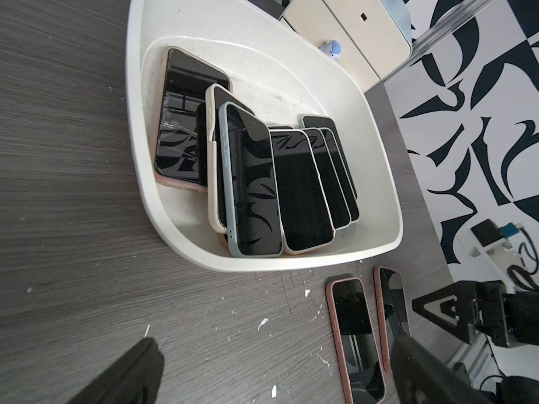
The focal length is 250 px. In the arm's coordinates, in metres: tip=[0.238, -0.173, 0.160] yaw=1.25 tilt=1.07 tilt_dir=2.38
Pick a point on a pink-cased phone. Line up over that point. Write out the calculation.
Pink-cased phone: pixel (330, 286)
Going straight down, the gripper lands at: (163, 347)
Gap right in the picture ≈ 0.198 m
Gap up in the picture ≈ 0.064 m
Picture right, in the arm's axes = (cos(yaw), sin(yaw)) = (cos(1.25), sin(1.25)) = (0.315, 0.949)
Picture up, in the arm's axes = (-sin(yaw), cos(yaw)) = (-0.949, 0.315)
Move = gap right × picture right + gap up × picture up = 0.198 × (0.315, 0.949) + 0.064 × (-0.949, 0.315) = (0.002, 0.208) m
Goal = tip + move = (0.238, -0.173) + (0.002, 0.208) = (0.240, 0.035) m
Length of the move = √(0.002² + 0.208²) = 0.208 m
Lined up already (within 0.02 m)? 0.208 ≥ 0.02, so no
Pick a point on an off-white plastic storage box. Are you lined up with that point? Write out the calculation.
Off-white plastic storage box: pixel (286, 78)
Going straight down, the gripper lands at: (163, 347)
Gap right in the picture ≈ 0.118 m
Gap up in the picture ≈ 0.358 m
Picture right, in the arm's axes = (cos(yaw), sin(yaw)) = (cos(1.25), sin(1.25)) = (0.315, 0.949)
Picture up, in the arm's axes = (-sin(yaw), cos(yaw)) = (-0.949, 0.315)
Move = gap right × picture right + gap up × picture up = 0.118 × (0.315, 0.949) + 0.358 × (-0.949, 0.315) = (-0.303, 0.225) m
Goal = tip + move = (0.238, -0.173) + (-0.303, 0.225) = (-0.065, 0.052) m
Length of the move = √((-0.303)² + 0.225²) = 0.377 m
Lined up (within 0.02 m)? 0.377 ≥ 0.02, so no
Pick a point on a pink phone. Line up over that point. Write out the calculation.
Pink phone: pixel (354, 343)
Going straight down, the gripper lands at: (163, 347)
Gap right in the picture ≈ 0.242 m
Gap up in the picture ≈ 0.000 m
Picture right, in the arm's axes = (cos(yaw), sin(yaw)) = (cos(1.25), sin(1.25)) = (0.315, 0.949)
Picture up, in the arm's axes = (-sin(yaw), cos(yaw)) = (-0.949, 0.315)
Move = gap right × picture right + gap up × picture up = 0.242 × (0.315, 0.949) + 0.000 × (-0.949, 0.315) = (0.076, 0.230) m
Goal = tip + move = (0.238, -0.173) + (0.076, 0.230) = (0.314, 0.057) m
Length of the move = √(0.076² + 0.230²) = 0.242 m
Lined up already (within 0.02 m)? 0.242 ≥ 0.02, so no
